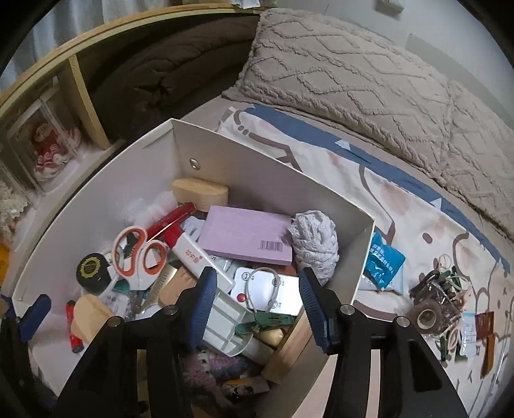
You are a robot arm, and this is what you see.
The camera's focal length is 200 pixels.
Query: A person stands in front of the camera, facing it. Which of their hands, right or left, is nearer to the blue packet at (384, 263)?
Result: Left.
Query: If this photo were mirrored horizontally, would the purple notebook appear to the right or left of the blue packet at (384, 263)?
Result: Right.
